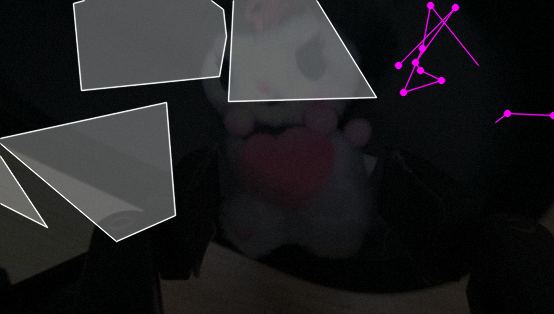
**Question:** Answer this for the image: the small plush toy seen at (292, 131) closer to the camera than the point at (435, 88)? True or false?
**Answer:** True

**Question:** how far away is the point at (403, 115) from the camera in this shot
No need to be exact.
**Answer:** It's about 5 inches away.

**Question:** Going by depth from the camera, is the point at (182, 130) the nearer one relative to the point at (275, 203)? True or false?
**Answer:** False

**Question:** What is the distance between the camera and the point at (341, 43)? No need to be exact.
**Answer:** Roughly 3 inches from the viewpoint.

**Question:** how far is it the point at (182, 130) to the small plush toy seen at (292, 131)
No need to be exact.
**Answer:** Around 3 inches.

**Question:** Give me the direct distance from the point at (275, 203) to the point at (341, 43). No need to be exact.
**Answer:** Around 2 inches.

